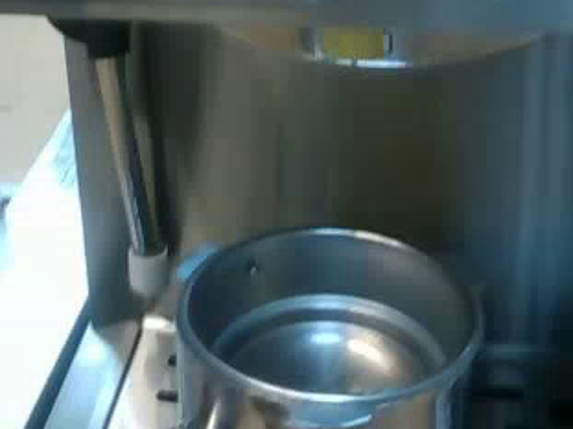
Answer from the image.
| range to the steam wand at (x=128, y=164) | 339 millimetres |
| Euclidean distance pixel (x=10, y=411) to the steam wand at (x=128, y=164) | 92 millimetres |
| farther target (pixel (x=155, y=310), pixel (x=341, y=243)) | Pixel (x=155, y=310) |
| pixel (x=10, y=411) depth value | 362 millimetres |
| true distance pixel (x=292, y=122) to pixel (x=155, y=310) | 90 millimetres |
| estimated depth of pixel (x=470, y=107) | 325 millimetres |
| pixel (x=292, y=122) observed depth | 335 millimetres |
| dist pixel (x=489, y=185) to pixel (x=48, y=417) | 159 millimetres |
